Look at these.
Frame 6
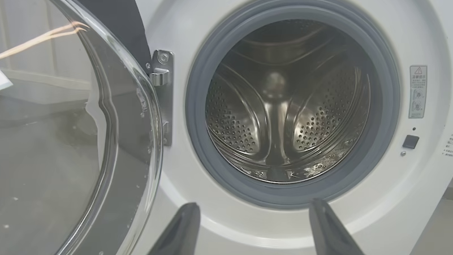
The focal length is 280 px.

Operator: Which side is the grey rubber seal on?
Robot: right
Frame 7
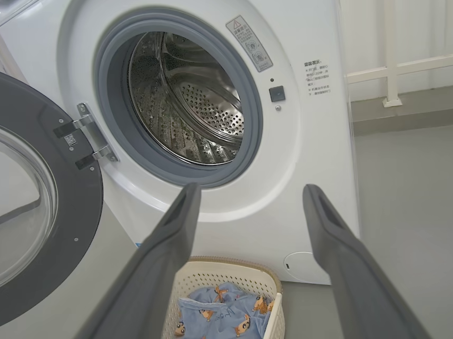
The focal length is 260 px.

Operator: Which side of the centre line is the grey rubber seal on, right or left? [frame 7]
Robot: left
